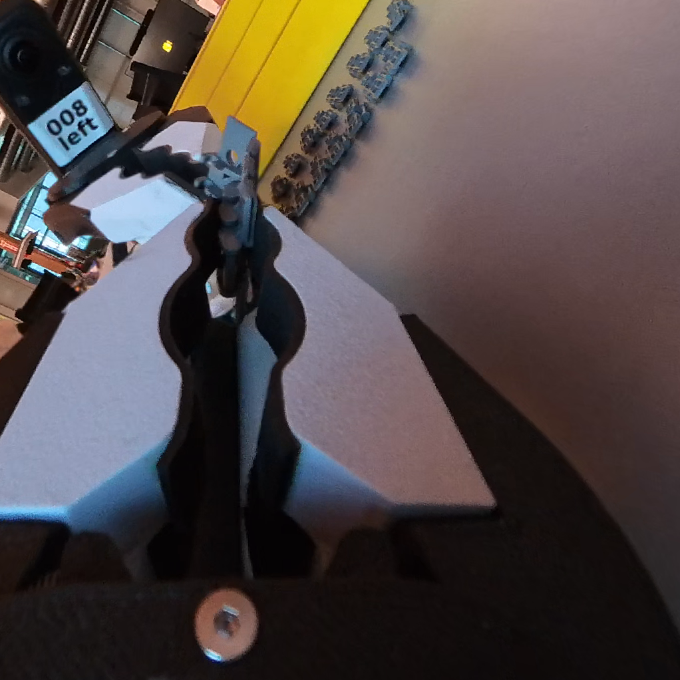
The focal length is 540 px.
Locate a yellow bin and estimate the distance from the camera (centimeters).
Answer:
(296, 20), 40.0 centimeters

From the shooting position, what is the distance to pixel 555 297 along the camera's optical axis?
5.70 inches

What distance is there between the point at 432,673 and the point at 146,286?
71 millimetres

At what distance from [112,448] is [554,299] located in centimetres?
11.3

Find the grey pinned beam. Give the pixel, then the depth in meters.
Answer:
[237,166], 0.131 meters

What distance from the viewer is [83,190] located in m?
0.220

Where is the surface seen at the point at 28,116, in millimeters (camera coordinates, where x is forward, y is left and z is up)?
(229, 156, 111)

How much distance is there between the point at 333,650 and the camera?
5.5 cm

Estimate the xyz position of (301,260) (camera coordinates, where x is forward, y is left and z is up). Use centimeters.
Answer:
(10.7, 0.9, 1.7)

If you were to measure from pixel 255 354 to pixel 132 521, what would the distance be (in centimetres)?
23.3

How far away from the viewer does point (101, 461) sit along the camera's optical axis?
0.068 meters

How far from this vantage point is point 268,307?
0.358 feet

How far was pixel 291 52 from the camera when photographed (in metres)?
0.415

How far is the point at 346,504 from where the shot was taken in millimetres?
72

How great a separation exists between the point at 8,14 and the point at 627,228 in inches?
10.00

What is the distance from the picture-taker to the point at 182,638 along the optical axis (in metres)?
0.053
